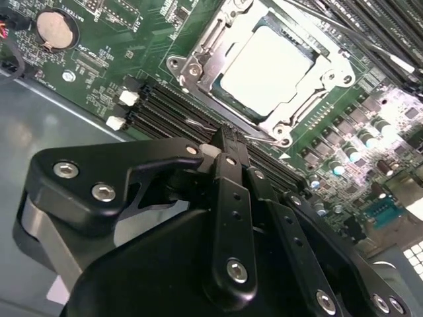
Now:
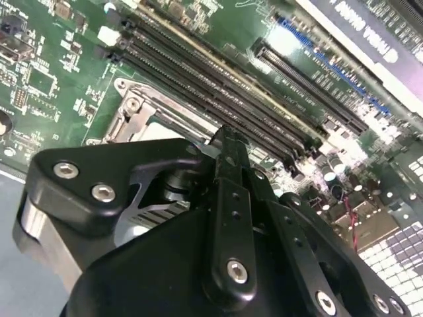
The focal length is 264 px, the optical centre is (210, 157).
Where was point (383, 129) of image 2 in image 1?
out of view
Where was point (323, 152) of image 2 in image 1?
out of view
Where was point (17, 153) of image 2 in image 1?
[77, 79]
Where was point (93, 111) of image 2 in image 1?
[185, 15]
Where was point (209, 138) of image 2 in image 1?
[320, 53]
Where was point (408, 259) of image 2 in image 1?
out of view
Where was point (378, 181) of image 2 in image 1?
out of view
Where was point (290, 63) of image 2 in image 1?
out of view
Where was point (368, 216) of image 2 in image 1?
out of view
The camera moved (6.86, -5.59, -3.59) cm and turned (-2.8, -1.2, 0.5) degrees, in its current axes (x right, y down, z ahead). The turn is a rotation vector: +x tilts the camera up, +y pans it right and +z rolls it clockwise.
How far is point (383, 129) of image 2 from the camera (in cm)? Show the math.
Same point in image 1: out of view, so can't triangulate
Depth by eye ≈ 17.9 cm
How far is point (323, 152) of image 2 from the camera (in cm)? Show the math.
Same point in image 1: out of view, so can't triangulate
Depth by eye ≈ 17.5 cm
